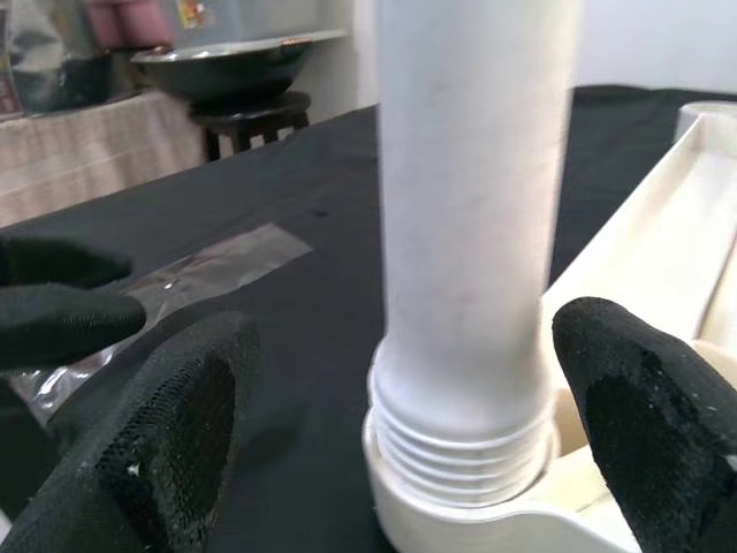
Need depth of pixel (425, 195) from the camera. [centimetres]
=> 9.0
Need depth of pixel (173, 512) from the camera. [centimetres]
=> 6.6
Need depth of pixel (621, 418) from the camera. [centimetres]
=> 7.9
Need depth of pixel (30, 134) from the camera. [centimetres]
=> 87.4
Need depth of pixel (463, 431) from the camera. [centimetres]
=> 10.9
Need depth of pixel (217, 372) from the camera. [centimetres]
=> 7.8
